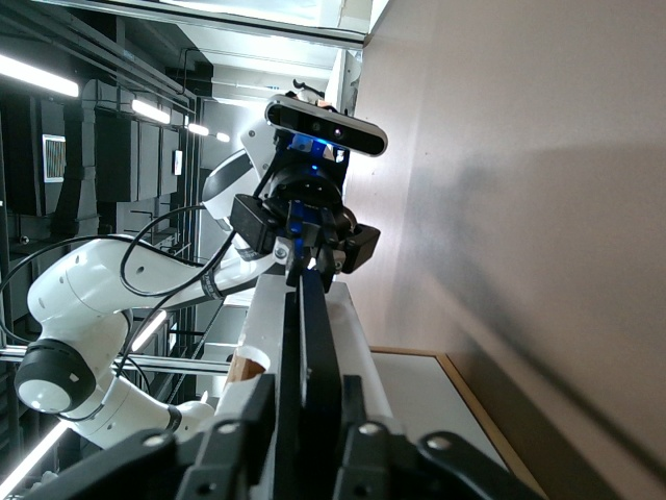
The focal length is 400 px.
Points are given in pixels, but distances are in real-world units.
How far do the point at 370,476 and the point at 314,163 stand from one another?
30.0 centimetres

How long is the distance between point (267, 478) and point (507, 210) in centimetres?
26.8

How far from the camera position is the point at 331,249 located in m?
0.291

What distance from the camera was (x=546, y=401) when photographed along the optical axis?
24.1 centimetres

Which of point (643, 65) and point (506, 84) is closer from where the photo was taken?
point (643, 65)

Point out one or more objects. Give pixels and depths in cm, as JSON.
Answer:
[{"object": "handle", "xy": [312, 324], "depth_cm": 18.3}]

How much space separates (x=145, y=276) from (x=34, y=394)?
0.718ft

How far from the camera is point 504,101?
33.8 centimetres

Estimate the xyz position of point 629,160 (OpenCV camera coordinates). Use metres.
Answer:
(0.144, -0.045, 0.196)

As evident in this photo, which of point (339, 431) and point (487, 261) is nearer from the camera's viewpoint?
point (339, 431)

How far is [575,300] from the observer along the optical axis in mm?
226

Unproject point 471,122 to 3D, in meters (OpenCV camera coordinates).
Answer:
(0.136, -0.129, 0.401)

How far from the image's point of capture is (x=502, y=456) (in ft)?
0.846

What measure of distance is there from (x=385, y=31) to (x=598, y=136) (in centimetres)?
85.6

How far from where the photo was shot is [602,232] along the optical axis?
21.1cm

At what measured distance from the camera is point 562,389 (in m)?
0.229

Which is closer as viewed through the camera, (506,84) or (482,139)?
(506,84)

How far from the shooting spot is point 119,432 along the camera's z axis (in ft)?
2.078
